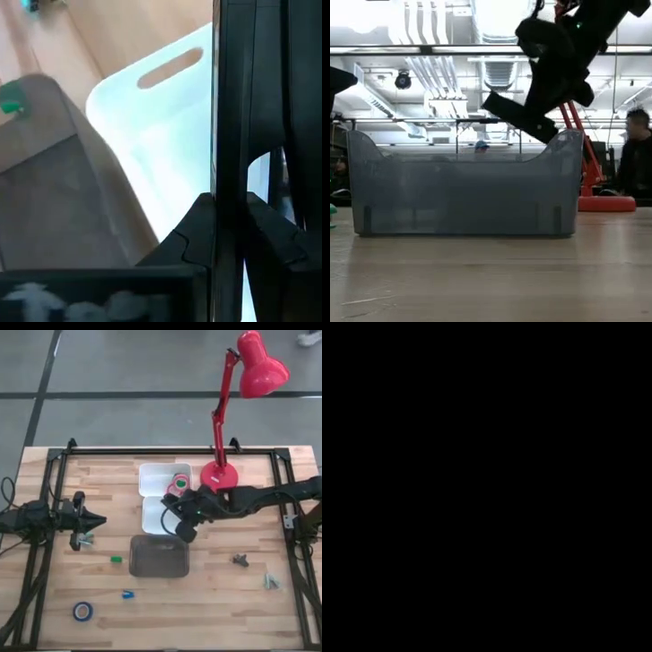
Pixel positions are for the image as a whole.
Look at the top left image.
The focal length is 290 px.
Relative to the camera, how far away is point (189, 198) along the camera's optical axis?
25.2cm

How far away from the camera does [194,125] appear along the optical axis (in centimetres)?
27.3

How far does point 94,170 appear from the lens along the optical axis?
0.927 feet

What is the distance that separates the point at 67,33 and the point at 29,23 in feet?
0.177

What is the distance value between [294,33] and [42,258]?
261mm

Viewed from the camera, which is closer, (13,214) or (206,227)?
(206,227)

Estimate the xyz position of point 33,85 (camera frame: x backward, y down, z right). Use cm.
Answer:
(-22.9, -5.6, -9.2)

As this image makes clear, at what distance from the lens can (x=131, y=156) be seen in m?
0.274

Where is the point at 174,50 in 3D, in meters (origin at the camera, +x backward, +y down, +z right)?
(-0.215, -0.082, 0.011)

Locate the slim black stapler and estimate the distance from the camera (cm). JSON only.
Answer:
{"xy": [278, 90], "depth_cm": 10.3}

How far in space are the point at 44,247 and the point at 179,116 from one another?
0.549ft

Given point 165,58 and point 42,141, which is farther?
point 42,141

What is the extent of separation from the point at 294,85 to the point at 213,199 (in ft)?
0.171

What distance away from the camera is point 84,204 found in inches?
10.80

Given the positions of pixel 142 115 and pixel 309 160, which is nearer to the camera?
pixel 309 160

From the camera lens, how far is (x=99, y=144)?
0.951 feet

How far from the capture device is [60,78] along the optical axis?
32.7 centimetres

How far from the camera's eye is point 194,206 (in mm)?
93
